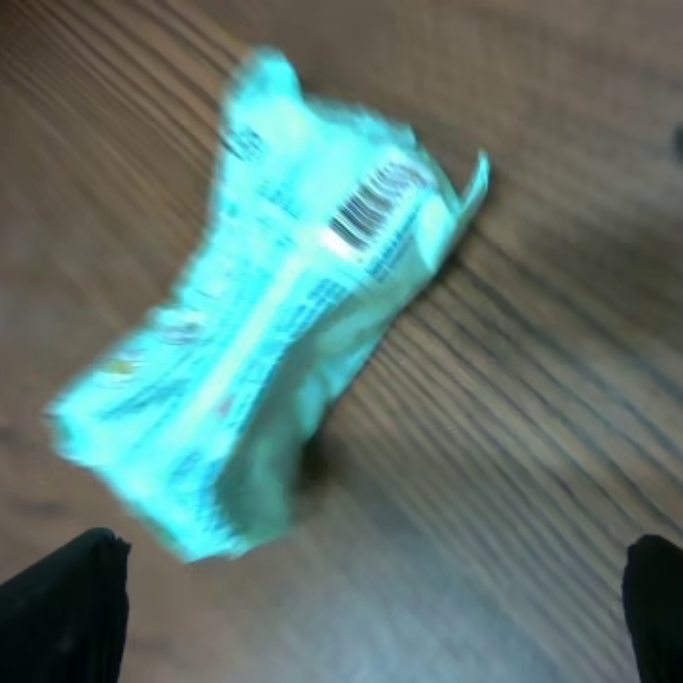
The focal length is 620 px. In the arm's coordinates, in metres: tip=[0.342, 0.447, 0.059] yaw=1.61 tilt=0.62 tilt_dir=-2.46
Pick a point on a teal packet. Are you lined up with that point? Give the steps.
Teal packet: pixel (188, 418)
Where the gripper would land if it went straight down: (489, 494)
Offset right in the picture ≈ -0.063 m
Offset up in the picture ≈ 0.018 m
Picture right, in the arm's axes = (cos(yaw), sin(yaw)) = (cos(1.61), sin(1.61)) = (-0.039, 0.999)
Picture up, in the arm's axes = (-sin(yaw), cos(yaw)) = (-0.999, -0.039)
Move = offset right × picture right + offset up × picture up = -0.063 × (-0.039, 0.999) + 0.018 × (-0.999, -0.039) = (-0.016, -0.064) m
Target = tip + move = (0.342, 0.447) + (-0.016, -0.064) = (0.326, 0.383) m
Length of the move = √((-0.016)² + (-0.064)²) = 0.066 m
Lined up (within 0.02 m)? 0.066 ≥ 0.02, so no
